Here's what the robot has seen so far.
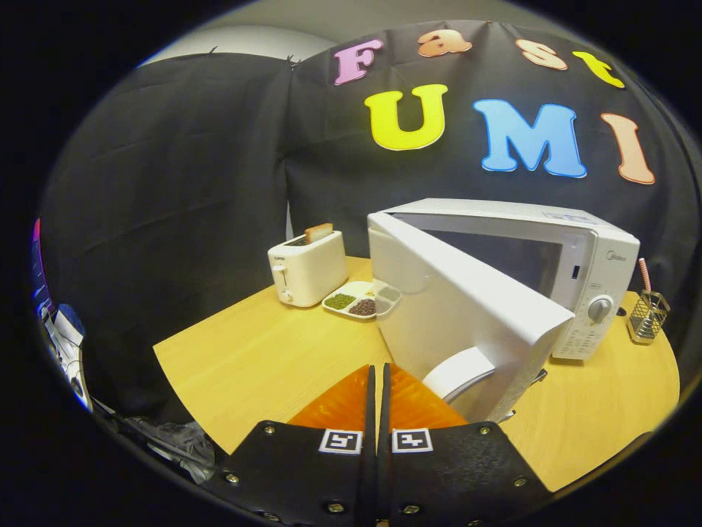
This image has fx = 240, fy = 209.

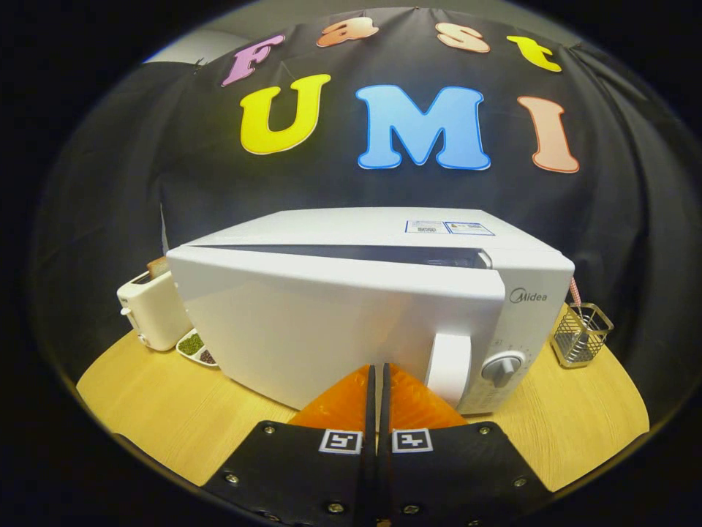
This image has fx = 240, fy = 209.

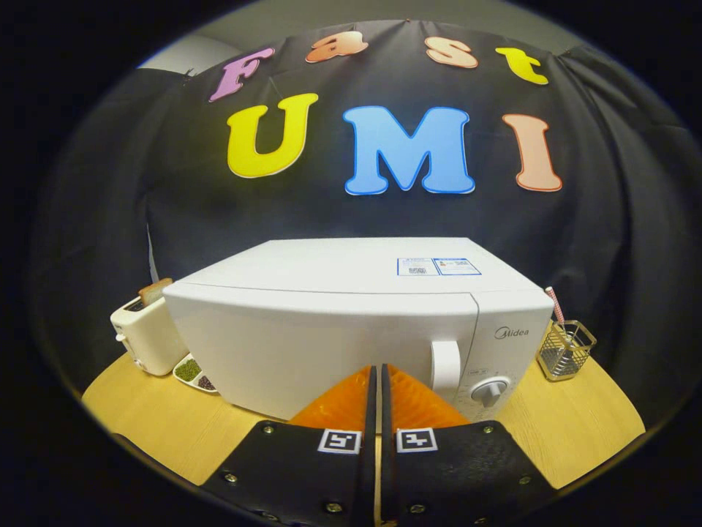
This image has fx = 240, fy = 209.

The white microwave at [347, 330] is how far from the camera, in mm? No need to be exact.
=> 162mm.
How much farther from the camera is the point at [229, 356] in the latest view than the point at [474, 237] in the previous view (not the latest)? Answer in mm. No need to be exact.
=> 35mm.
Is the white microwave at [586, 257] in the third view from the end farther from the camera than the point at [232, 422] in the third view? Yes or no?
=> No.
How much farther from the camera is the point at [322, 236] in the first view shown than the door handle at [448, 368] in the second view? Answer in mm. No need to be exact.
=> 529mm.
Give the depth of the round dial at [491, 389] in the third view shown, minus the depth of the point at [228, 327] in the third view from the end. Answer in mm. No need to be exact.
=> -359mm.
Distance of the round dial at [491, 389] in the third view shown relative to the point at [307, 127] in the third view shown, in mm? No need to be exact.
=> 759mm.
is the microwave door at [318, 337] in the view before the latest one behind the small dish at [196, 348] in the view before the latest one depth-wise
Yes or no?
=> No.
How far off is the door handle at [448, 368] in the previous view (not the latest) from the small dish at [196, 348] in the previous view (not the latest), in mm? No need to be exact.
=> 479mm.
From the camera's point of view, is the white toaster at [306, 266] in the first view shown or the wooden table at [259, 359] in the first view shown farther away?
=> The white toaster.
